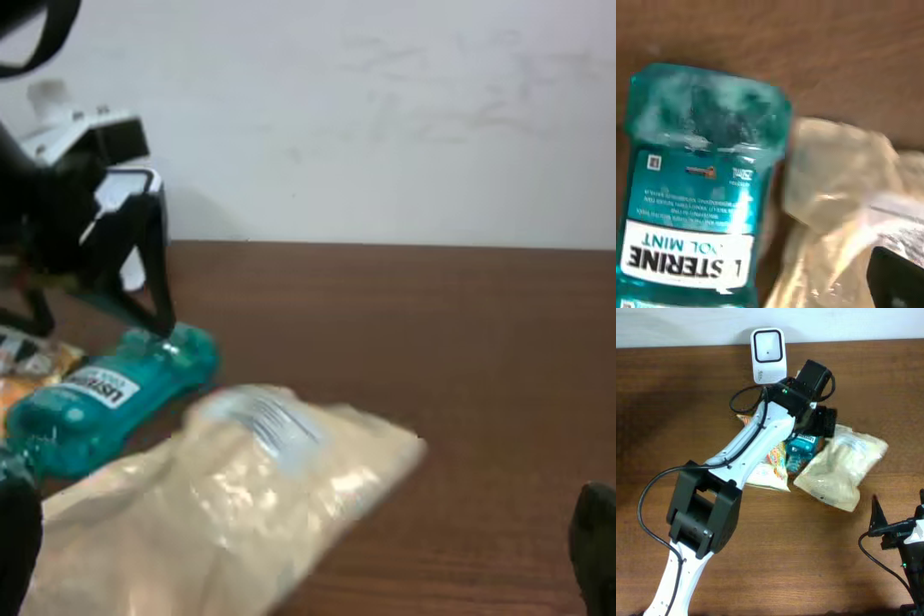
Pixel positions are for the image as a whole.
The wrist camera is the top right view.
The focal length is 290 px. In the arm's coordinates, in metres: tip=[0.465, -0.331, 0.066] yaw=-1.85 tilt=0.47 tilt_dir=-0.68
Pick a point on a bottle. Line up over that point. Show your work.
Bottle: at (696, 198)
Where the gripper would land: (712, 239)
Error right in the image ≈ -0.007 m
Error up in the image ≈ 0.018 m
Image right, in the arm's axes = (cos(yaw), sin(yaw)) = (cos(-1.85), sin(-1.85)) = (-0.276, -0.961)
Image up, in the arm's axes = (-sin(yaw), cos(yaw)) = (0.961, -0.276)
Move = error right · image right + error up · image up = -0.007 · (-0.276, -0.961) + 0.018 · (0.961, -0.276) = (0.019, 0.002) m
Goal = tip + move = (0.465, -0.331) + (0.019, 0.002) = (0.484, -0.329) m
Distance to move = √(0.019² + 0.002²) = 0.019 m
Lined up already (within 0.02 m)? 0.019 < 0.02, so yes
